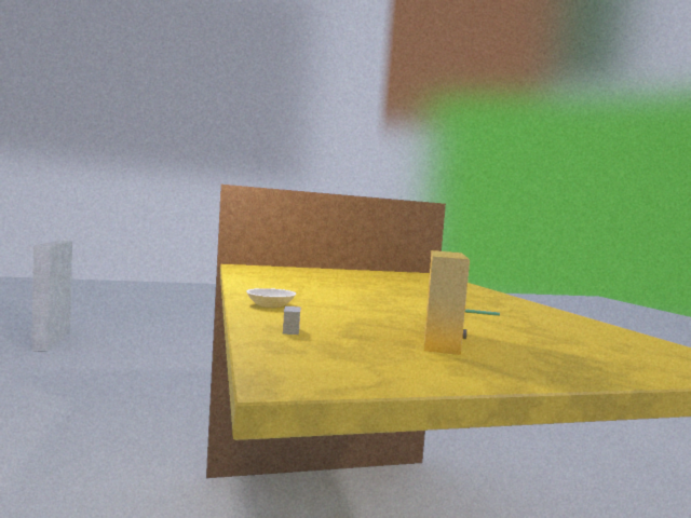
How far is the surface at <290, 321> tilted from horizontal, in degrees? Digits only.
90
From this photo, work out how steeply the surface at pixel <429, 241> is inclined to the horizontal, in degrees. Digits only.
90
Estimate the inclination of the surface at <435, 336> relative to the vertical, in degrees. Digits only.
0
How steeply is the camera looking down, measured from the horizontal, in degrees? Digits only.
5
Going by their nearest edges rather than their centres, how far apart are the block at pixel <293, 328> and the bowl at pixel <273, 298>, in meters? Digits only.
0.111
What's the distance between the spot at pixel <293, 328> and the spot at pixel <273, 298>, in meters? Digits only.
0.148
